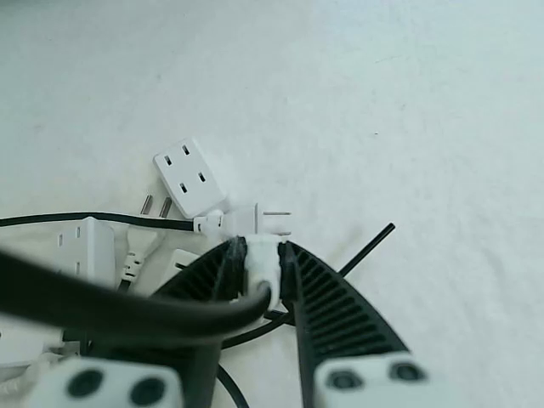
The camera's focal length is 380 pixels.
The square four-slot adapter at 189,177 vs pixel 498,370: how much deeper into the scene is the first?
The offset in depth of the square four-slot adapter at 189,177 relative to pixel 498,370 is 1.8 in.
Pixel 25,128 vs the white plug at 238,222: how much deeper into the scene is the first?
The offset in depth of pixel 25,128 relative to the white plug at 238,222 is 2.9 in.
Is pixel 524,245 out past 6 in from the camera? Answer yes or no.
Yes.
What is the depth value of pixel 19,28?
Pixel 19,28 appears at a camera distance of 13.7 in.
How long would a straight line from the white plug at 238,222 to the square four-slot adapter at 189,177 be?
Measured in 3D, the distance from the white plug at 238,222 to the square four-slot adapter at 189,177 is 1.7 in.
